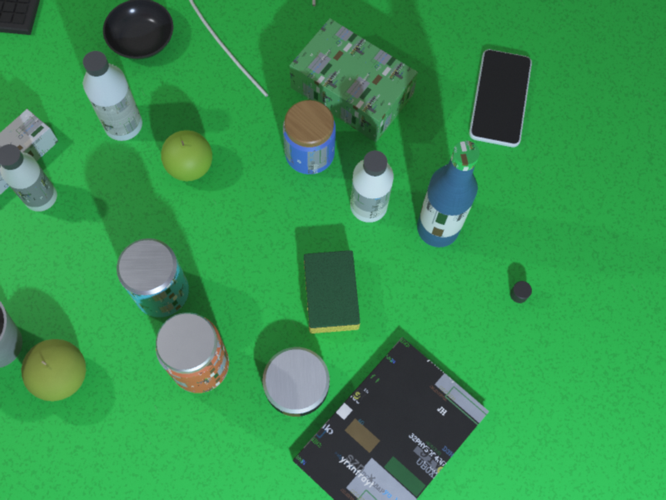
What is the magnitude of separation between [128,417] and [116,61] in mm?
533

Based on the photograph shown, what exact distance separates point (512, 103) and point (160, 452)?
698mm

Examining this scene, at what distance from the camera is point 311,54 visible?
1175 millimetres

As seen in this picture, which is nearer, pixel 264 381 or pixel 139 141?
pixel 264 381

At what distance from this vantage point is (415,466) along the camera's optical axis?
102.8 centimetres

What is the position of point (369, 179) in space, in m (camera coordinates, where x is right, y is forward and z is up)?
(0.046, 1.049, 0.090)

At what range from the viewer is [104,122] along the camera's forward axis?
1149mm

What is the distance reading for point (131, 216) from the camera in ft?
3.779

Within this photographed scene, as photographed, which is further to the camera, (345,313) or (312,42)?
(312,42)

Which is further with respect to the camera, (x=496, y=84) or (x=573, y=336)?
(x=496, y=84)

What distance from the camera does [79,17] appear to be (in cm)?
126.2

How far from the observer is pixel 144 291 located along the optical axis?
1.000m

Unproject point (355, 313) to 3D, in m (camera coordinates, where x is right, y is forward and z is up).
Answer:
(0.030, 1.075, -0.083)

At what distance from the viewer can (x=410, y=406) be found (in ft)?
3.457

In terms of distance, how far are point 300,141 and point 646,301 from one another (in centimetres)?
51.8

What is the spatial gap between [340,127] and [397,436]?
45.1 cm

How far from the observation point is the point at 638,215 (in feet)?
3.828
